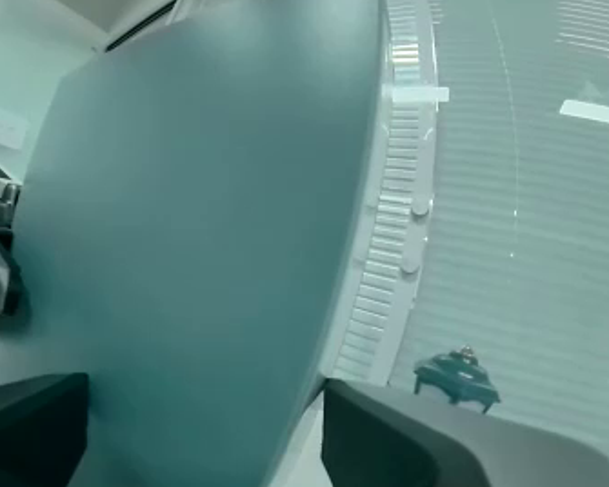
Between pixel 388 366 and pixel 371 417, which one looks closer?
pixel 371 417

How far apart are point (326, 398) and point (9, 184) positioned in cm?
26.1

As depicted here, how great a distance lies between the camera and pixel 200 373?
63mm

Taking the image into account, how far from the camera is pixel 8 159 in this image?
936 mm

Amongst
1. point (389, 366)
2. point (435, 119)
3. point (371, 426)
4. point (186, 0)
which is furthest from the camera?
point (186, 0)

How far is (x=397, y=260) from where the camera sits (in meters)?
0.494

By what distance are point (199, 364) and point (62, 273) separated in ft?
0.225

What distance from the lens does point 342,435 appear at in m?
0.071

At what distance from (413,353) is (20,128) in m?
2.100

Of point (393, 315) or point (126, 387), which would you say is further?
point (393, 315)

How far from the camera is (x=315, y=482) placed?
0.256 metres

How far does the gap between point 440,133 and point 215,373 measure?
57.4 cm

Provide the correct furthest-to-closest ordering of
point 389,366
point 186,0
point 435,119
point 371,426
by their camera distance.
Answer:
point 186,0 > point 435,119 > point 389,366 > point 371,426

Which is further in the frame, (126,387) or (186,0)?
(186,0)

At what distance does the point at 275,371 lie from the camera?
0.061 meters

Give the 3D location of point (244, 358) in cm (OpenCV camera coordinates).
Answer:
(-1.3, 2.8, 6.3)

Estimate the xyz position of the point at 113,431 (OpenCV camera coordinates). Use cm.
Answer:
(-5.5, 6.1, 6.1)

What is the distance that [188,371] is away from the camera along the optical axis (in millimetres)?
64

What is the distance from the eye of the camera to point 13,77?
0.890 meters

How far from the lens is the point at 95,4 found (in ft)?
4.314

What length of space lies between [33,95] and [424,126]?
2.056 meters

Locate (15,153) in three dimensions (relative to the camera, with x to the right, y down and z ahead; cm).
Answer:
(-163.8, -57.6, 97.2)

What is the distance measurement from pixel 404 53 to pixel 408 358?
61.5 cm
